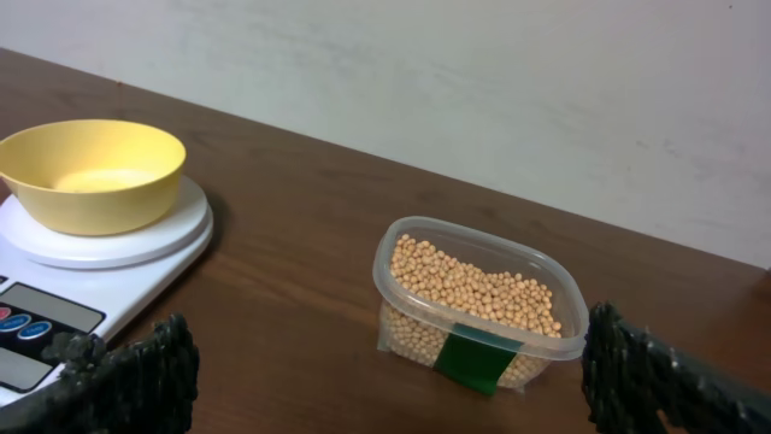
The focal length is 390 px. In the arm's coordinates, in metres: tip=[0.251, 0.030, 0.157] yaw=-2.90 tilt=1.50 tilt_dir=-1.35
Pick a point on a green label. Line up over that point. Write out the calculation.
Green label: pixel (472, 362)
Going straight down, the gripper lands: below the picture
Error right in the picture ≈ 0.094 m
Error up in the picture ≈ 0.125 m
Picture right, in the arm's axes = (cos(yaw), sin(yaw)) = (cos(-2.90), sin(-2.90)) = (-0.971, -0.239)
Picture up, in the arm's axes = (-sin(yaw), cos(yaw)) = (0.239, -0.971)
Move = error right × picture right + error up × picture up = 0.094 × (-0.971, -0.239) + 0.125 × (0.239, -0.971) = (-0.061, -0.144) m
New position = tip + move = (0.251, 0.030) + (-0.061, -0.144) = (0.190, -0.114) m
Length of the move = √((-0.061)² + (-0.144)²) = 0.156 m
Already lined up (within 0.02 m)? 0.156 ≥ 0.02, so no
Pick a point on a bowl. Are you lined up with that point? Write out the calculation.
Bowl: pixel (89, 169)
Going straight down, the gripper lands: below the picture
Error right in the picture ≈ -0.235 m
Error up in the picture ≈ 0.241 m
Picture right, in the arm's axes = (cos(yaw), sin(yaw)) = (cos(-2.90), sin(-2.90)) = (-0.971, -0.239)
Picture up, in the arm's axes = (-sin(yaw), cos(yaw)) = (0.239, -0.971)
Move = error right × picture right + error up × picture up = -0.235 × (-0.971, -0.239) + 0.241 × (0.239, -0.971) = (0.286, -0.178) m
New position = tip + move = (0.251, 0.030) + (0.286, -0.178) = (0.537, -0.148) m
Length of the move = √(0.286² + (-0.178)²) = 0.337 m
Lined up (within 0.02 m)? 0.337 ≥ 0.02, so no
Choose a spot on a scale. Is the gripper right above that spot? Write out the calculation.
Scale: pixel (81, 282)
Going straight down, the gripper lands: below the picture
Error right in the picture ≈ -0.183 m
Error up in the picture ≈ 0.143 m
Picture right, in the arm's axes = (cos(yaw), sin(yaw)) = (cos(-2.90), sin(-2.90)) = (-0.971, -0.239)
Picture up, in the arm's axes = (-sin(yaw), cos(yaw)) = (0.239, -0.971)
Move = error right × picture right + error up × picture up = -0.183 × (-0.971, -0.239) + 0.143 × (0.239, -0.971) = (0.212, -0.095) m
New position = tip + move = (0.251, 0.030) + (0.212, -0.095) = (0.463, -0.065) m
Length of the move = √(0.212² + (-0.095)²) = 0.232 m
Lined up (within 0.02 m)? 0.232 ≥ 0.02, so no
